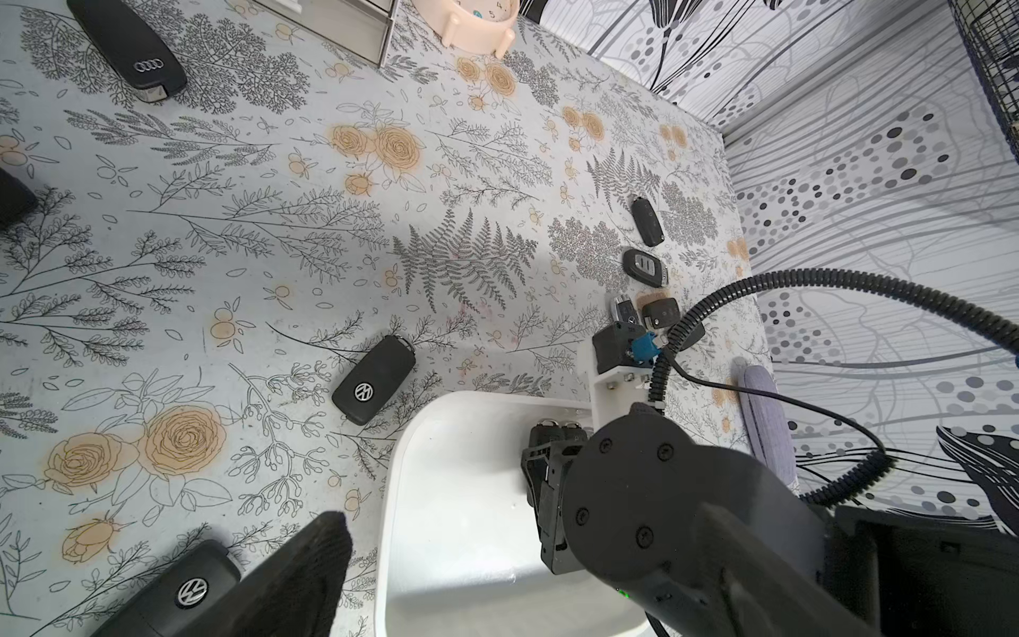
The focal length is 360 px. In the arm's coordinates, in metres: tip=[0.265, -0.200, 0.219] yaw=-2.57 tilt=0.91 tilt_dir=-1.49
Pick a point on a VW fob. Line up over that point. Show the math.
VW fob: pixel (375, 380)
Spot straight below the gripper: (369, 470)
Gap right in the picture ≈ -0.005 m
Gap up in the picture ≈ 0.060 m
Picture right, in the arm's axes = (cos(yaw), sin(yaw)) = (cos(-2.57), sin(-2.57)) = (-0.841, -0.541)
Picture up, in the arm's axes = (-sin(yaw), cos(yaw)) = (0.541, -0.841)
Move = gap right × picture right + gap up × picture up = -0.005 × (-0.841, -0.541) + 0.060 × (0.541, -0.841) = (0.037, -0.048) m
Goal = tip + move = (0.265, -0.200) + (0.037, -0.048) = (0.302, -0.248) m
Distance to move = √(0.037² + (-0.048)²) = 0.061 m
Already lined up (within 0.02 m)? 0.061 ≥ 0.02, so no
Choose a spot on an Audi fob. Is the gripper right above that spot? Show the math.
Audi fob: pixel (129, 46)
Spot straight below the gripper: (369, 470)
Gap right in the picture ≈ -0.178 m
Gap up in the picture ≈ 0.248 m
Picture right, in the arm's axes = (cos(yaw), sin(yaw)) = (cos(-2.57), sin(-2.57)) = (-0.841, -0.541)
Picture up, in the arm's axes = (-sin(yaw), cos(yaw)) = (0.541, -0.841)
Move = gap right × picture right + gap up × picture up = -0.178 × (-0.841, -0.541) + 0.248 × (0.541, -0.841) = (0.284, -0.112) m
Goal = tip + move = (0.265, -0.200) + (0.284, -0.112) = (0.549, -0.312) m
Distance to move = √(0.284² + (-0.112)²) = 0.305 m
Lined up (within 0.02 m)? 0.305 ≥ 0.02, so no
